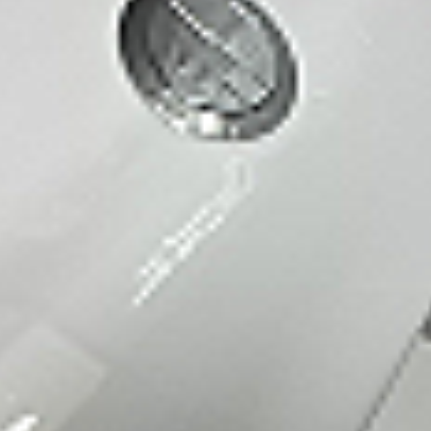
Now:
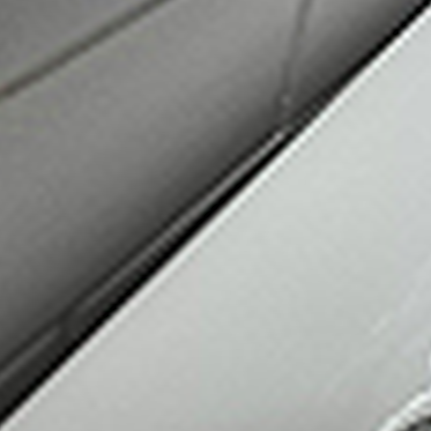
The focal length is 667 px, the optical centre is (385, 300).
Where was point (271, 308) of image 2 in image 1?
out of view
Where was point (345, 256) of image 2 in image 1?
out of view
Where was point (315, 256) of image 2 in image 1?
out of view
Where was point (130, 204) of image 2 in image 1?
out of view
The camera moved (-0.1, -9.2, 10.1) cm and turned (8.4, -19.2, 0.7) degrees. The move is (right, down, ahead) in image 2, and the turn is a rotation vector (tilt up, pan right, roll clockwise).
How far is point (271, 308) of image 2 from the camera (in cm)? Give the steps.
In image 1: out of view, so can't triangulate
Depth ≈ 13.7 cm
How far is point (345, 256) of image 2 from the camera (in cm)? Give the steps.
In image 1: out of view, so can't triangulate
Depth ≈ 14.6 cm
